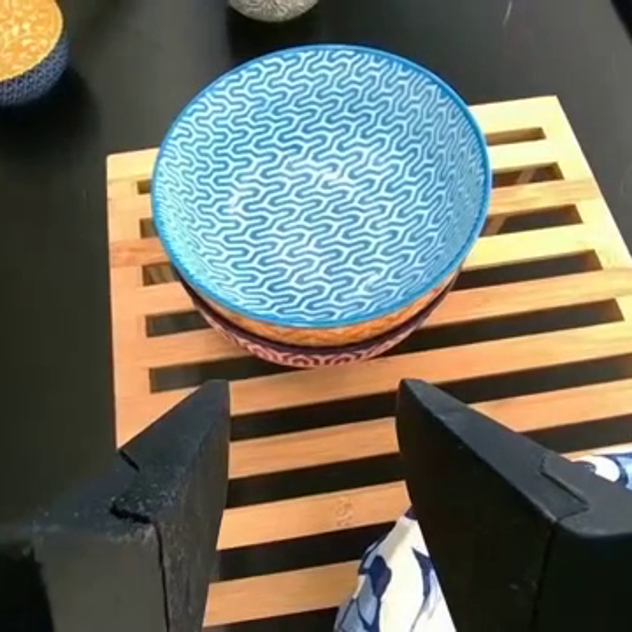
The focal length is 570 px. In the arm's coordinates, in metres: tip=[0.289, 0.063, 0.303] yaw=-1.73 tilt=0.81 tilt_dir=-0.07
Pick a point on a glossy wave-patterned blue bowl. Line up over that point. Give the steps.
Glossy wave-patterned blue bowl: pixel (318, 176)
Spot straight below the gripper: (329, 505)
Offset right in the picture ≈ 0.000 m
Offset up in the picture ≈ 0.114 m
Picture right, in the arm's axes = (cos(yaw), sin(yaw)) = (cos(-1.73), sin(-1.73)) = (-0.159, -0.987)
Picture up, in the arm's axes = (-sin(yaw), cos(yaw)) = (0.987, -0.159)
Move = offset right × picture right + offset up × picture up = 0.000 × (-0.159, -0.987) + 0.114 × (0.987, -0.159) = (0.113, -0.018) m
Goal = tip + move = (0.289, 0.063) + (0.113, -0.018) = (0.402, 0.045) m
Distance to move = √(0.113² + (-0.018)²) = 0.114 m
Lined up before the move (within 0.02 m)? 0.114 ≥ 0.02, so no
